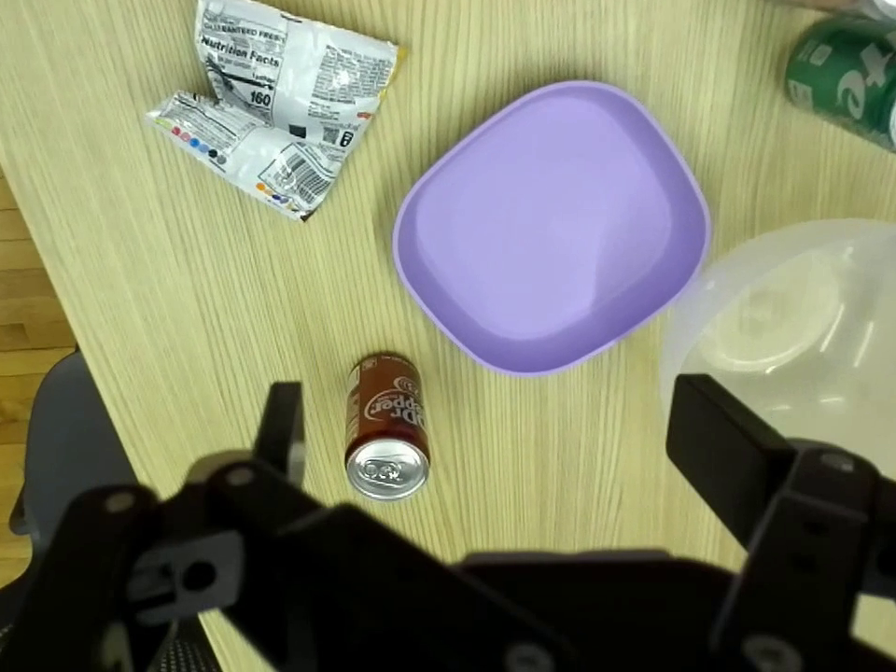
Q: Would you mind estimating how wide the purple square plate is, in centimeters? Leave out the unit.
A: 18.6
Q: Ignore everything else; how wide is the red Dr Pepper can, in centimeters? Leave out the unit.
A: 5.1
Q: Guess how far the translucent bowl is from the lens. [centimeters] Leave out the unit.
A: 51.4
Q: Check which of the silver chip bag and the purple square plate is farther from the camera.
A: purple square plate
